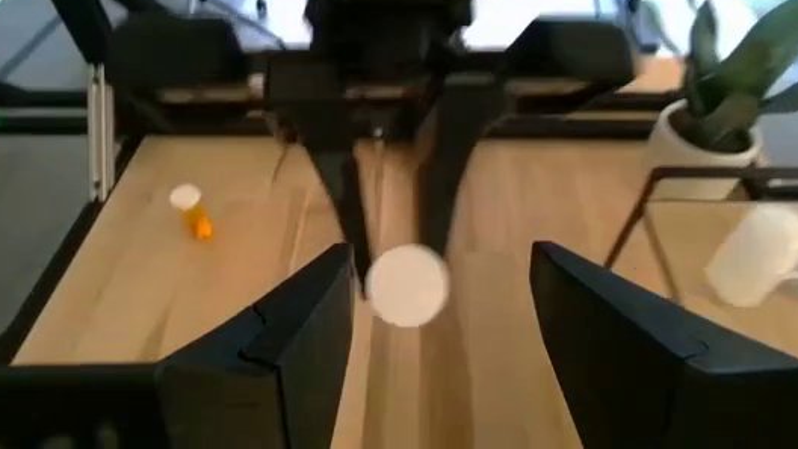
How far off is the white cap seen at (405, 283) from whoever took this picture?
About 15.0 centimetres.
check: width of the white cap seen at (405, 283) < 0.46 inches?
no
